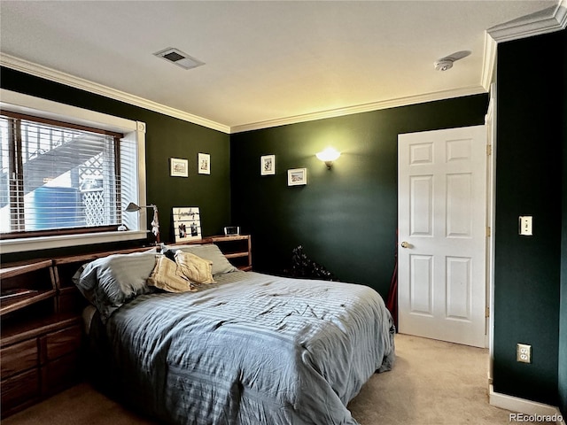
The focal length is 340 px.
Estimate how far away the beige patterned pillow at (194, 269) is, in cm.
289.6
